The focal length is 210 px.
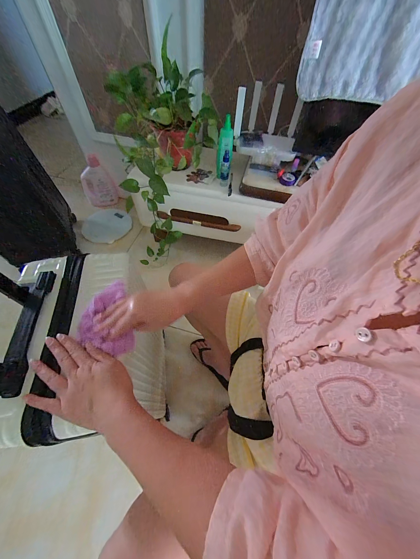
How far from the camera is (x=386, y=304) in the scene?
5.62 inches

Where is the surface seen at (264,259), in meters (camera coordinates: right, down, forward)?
(0.094, -0.034, 0.356)

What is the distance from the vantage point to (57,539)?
1.883ft

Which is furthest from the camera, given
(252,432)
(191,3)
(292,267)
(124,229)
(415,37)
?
(124,229)

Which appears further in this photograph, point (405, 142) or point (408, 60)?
point (408, 60)

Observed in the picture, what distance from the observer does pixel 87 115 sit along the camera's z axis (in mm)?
894

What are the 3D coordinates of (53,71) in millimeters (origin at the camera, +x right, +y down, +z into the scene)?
(-658, -875, 867)

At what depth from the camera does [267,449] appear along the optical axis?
35.8cm

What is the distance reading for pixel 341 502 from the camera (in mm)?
151

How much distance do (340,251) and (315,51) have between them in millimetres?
627

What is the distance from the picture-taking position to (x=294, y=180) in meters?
0.678

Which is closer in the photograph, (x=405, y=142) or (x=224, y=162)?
(x=405, y=142)

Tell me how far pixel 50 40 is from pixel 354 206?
47.46 inches

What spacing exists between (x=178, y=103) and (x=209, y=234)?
45.3 cm

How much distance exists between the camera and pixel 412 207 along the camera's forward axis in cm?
15.8

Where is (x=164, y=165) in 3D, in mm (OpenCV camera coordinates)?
(-146, -368, 667)

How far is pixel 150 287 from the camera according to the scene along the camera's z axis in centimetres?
104.6

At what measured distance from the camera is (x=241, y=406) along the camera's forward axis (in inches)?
15.58

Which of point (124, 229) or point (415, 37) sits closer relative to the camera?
point (415, 37)

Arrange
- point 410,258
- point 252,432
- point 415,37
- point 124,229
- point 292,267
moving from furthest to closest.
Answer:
point 124,229
point 415,37
point 252,432
point 292,267
point 410,258

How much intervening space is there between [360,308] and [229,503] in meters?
0.213

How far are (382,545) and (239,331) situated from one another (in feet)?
1.398

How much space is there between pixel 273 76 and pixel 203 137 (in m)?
0.313
